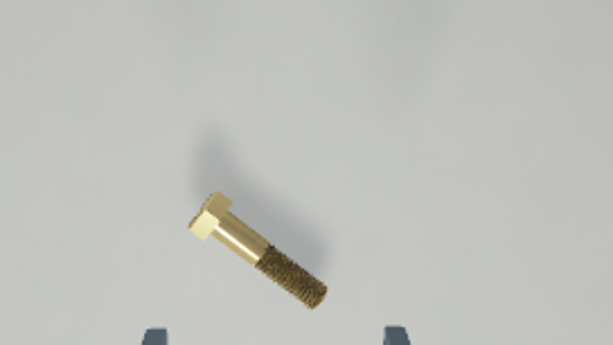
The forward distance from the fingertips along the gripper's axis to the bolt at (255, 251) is 35 mm.
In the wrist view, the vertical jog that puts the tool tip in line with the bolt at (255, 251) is 3 mm up.
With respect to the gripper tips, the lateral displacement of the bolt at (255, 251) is 7 mm to the left.
